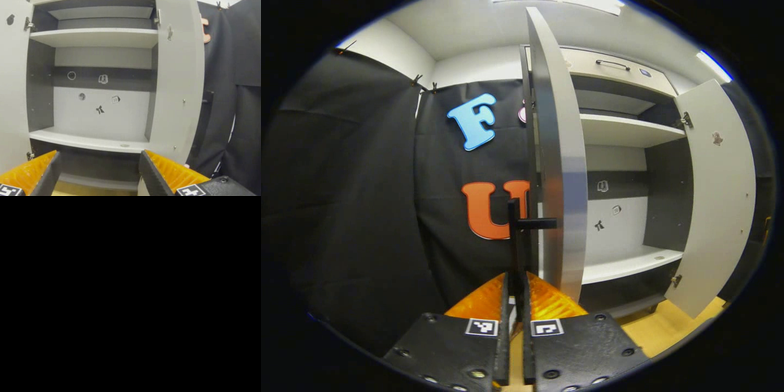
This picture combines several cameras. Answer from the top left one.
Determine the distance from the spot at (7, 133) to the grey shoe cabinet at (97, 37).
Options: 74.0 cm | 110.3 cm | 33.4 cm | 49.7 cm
49.7 cm
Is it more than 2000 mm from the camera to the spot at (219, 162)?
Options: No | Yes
No
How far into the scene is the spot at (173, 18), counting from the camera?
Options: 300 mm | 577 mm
300 mm
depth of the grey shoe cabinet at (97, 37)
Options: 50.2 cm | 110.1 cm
50.2 cm
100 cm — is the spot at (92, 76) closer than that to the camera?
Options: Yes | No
Yes
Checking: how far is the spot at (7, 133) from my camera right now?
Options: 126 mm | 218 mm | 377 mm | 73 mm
377 mm
